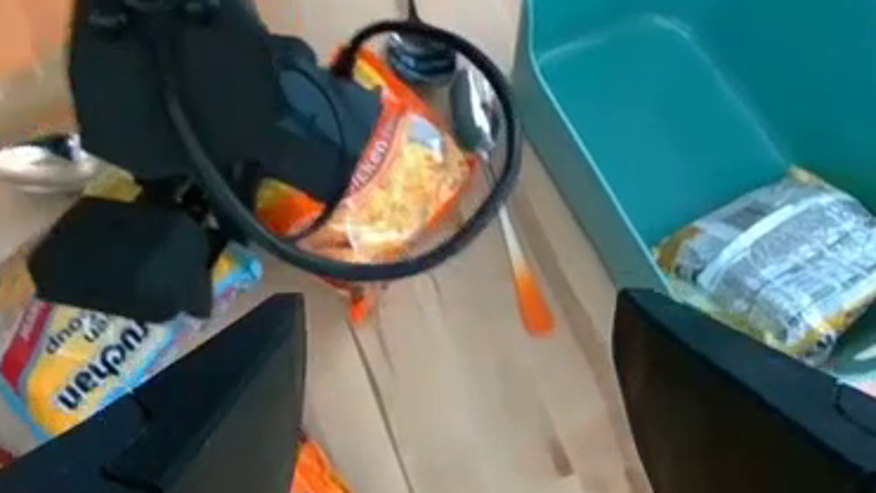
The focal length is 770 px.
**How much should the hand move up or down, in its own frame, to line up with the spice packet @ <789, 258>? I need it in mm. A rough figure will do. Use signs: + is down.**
113

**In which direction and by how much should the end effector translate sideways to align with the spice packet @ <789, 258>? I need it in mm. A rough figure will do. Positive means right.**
190

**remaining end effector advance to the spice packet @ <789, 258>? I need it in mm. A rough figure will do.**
269

